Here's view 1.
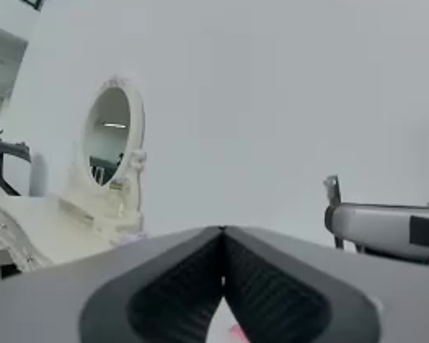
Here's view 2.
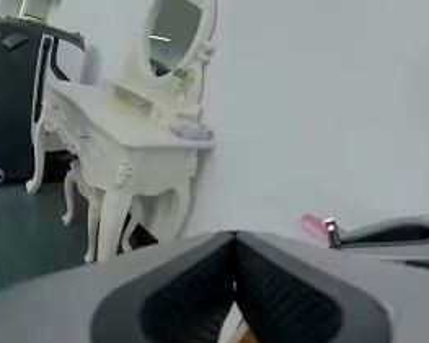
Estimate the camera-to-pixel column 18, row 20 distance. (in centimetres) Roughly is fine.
112cm
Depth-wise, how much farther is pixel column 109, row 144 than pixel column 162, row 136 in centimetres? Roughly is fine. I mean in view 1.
21cm
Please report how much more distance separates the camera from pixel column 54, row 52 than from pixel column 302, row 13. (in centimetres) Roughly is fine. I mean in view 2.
52cm
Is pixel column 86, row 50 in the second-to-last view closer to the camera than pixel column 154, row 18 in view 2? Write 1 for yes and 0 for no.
0
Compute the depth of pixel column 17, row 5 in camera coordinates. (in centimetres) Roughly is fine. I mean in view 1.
219cm
